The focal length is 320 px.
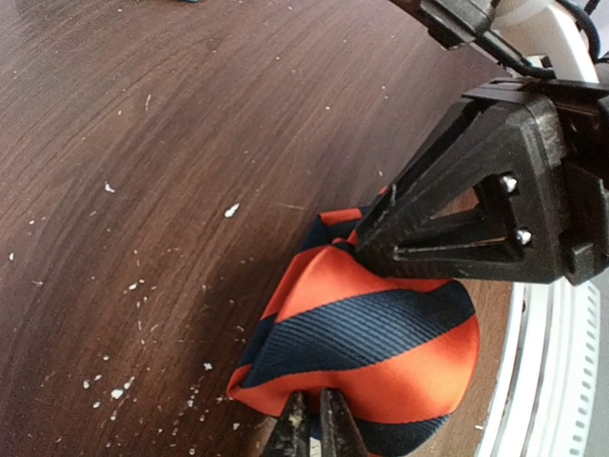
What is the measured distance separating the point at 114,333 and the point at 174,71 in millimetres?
169

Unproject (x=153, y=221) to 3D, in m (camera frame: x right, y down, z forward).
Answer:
(-0.079, -0.008, 0.145)

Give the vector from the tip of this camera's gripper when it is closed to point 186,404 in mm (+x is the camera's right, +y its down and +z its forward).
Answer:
(-56, 19, 24)

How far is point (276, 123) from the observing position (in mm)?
188

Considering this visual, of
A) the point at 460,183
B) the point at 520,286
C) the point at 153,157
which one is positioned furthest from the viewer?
the point at 520,286

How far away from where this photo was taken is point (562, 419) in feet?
0.520

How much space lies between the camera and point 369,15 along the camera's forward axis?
11.21 inches

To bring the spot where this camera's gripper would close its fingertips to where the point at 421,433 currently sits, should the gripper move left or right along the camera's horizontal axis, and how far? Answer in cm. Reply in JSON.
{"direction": "right", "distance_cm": 3.3}

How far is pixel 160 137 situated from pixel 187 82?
0.165 ft

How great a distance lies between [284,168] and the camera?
176 millimetres

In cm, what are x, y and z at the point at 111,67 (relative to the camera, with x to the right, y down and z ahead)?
(-14.3, -12.1, 17.4)

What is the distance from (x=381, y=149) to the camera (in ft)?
0.664

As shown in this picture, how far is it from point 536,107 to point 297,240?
122 millimetres

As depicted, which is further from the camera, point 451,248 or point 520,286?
point 520,286

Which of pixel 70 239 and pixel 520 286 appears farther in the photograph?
pixel 520 286

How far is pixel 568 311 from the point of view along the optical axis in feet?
0.647

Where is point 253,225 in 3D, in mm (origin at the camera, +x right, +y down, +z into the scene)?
(-30, -6, 159)

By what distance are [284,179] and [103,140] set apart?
11.1 cm

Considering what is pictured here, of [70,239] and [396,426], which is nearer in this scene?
[396,426]

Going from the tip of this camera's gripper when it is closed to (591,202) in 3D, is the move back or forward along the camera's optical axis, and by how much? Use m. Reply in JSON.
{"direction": "back", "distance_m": 0.024}

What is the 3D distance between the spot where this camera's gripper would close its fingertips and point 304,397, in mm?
12

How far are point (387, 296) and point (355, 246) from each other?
32mm

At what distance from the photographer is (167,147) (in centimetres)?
16.2

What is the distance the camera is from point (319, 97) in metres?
0.207

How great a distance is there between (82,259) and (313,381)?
12.3 cm

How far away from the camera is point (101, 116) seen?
0.517ft

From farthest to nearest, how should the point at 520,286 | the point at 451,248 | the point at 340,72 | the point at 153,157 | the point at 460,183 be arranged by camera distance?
the point at 340,72 → the point at 520,286 → the point at 153,157 → the point at 451,248 → the point at 460,183
